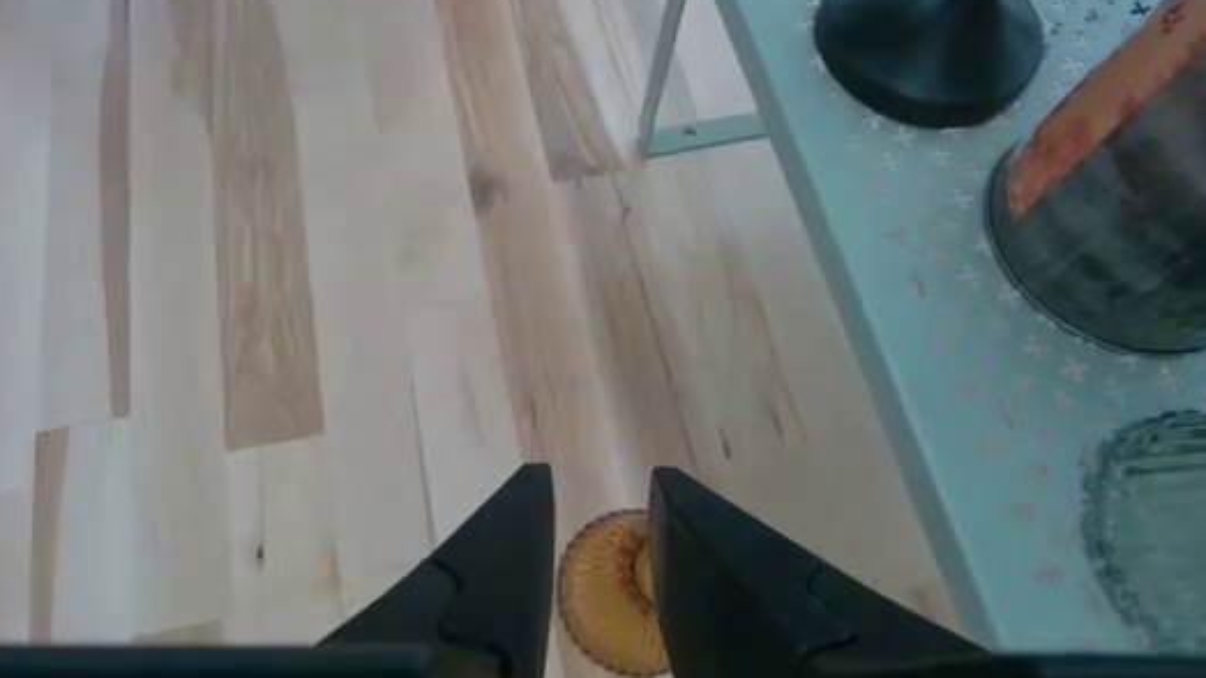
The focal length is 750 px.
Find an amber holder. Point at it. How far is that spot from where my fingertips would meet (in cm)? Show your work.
Where the fingertips would meet: at (604, 495), depth ≈ 10.9 cm
Amber holder: at (607, 596), depth ≈ 31.9 cm
Forward = object depth - fingertip depth = 31.9 - 10.9 = 21.0 cm
Right of the fingertips ≈ 2.2 cm
Down from the fingertips ≈ 7.9 cm
Straight-line distance = √(forward² + right² + down²) = √(21.0² + 2.2² + 7.9²) = 22.5 cm
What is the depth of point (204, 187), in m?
0.40
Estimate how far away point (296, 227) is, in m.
0.39
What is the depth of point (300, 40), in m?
0.43
